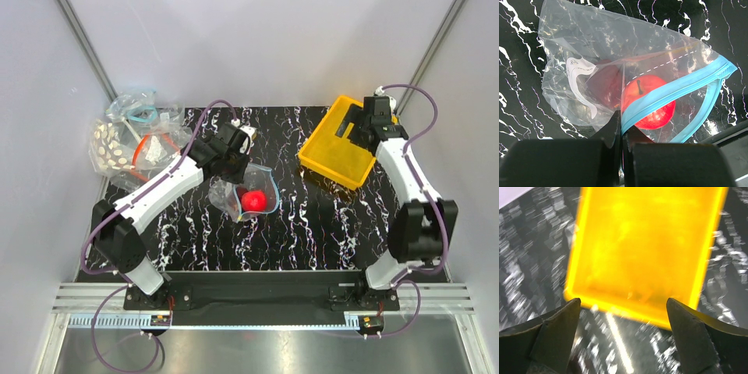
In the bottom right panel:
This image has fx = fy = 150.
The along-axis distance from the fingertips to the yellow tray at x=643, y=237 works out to 8.0 inches.
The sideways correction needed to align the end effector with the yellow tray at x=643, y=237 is 1.6 inches right.
